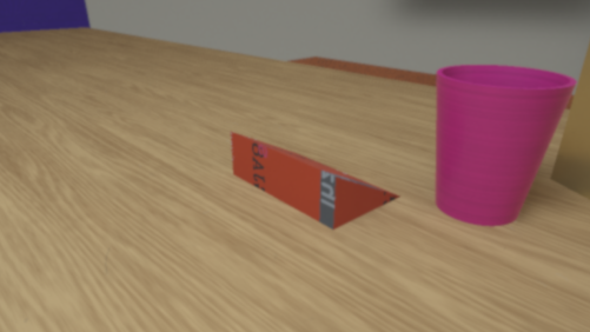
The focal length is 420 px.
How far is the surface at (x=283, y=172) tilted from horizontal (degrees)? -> 90°
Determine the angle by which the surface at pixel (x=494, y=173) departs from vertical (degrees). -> 7°
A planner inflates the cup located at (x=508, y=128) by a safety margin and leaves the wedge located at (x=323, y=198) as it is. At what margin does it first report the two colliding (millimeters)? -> 23 mm
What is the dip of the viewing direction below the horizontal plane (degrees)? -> 23°
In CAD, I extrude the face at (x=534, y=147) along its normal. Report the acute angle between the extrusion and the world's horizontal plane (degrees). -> 8°
